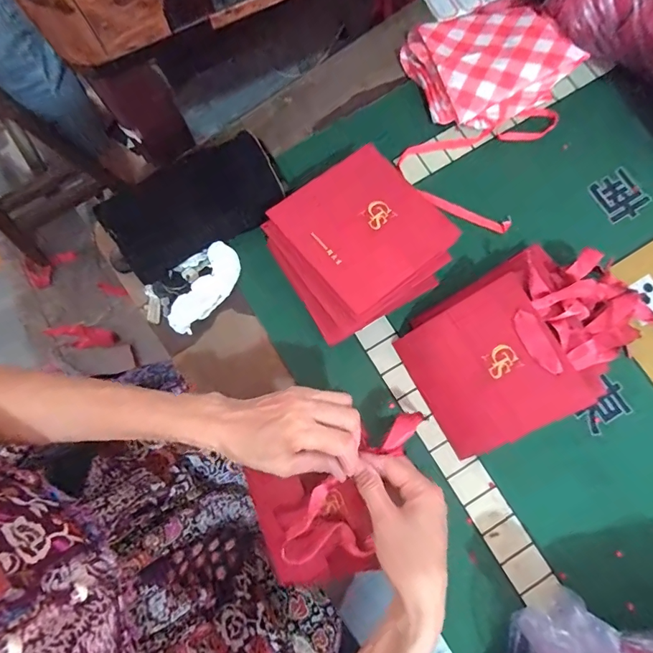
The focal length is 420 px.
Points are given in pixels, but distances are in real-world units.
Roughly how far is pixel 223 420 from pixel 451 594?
0.911 feet

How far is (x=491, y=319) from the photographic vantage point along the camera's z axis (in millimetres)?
412

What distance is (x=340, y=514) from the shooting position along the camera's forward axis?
403mm

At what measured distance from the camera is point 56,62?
2.248 feet

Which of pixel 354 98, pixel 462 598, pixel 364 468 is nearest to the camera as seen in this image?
pixel 364 468

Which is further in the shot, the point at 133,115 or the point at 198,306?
the point at 133,115

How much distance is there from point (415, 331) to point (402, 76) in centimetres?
32.5

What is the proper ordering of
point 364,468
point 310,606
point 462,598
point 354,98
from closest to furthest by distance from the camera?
point 364,468 → point 462,598 → point 310,606 → point 354,98

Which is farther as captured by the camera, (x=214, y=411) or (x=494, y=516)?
(x=494, y=516)

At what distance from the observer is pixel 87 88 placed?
769 millimetres

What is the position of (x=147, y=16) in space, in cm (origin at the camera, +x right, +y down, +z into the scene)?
(-14.7, -25.5, 34.7)

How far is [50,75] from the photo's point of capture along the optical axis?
0.71 m

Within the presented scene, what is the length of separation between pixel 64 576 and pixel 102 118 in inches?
35.46

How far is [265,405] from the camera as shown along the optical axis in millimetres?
356

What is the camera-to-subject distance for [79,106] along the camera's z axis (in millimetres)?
824

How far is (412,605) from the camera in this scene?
11.90 inches

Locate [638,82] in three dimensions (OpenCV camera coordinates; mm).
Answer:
(366, -286, 495)

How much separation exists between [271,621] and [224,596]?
61 mm

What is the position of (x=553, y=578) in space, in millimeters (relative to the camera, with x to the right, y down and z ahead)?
(219, 243, 406)

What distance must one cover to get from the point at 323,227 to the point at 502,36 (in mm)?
320

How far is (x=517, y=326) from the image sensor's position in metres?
0.40

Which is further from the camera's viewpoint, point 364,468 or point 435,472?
point 435,472

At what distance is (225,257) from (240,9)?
230mm
